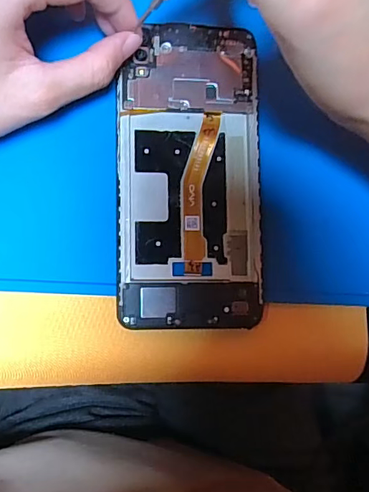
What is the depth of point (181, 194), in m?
0.227
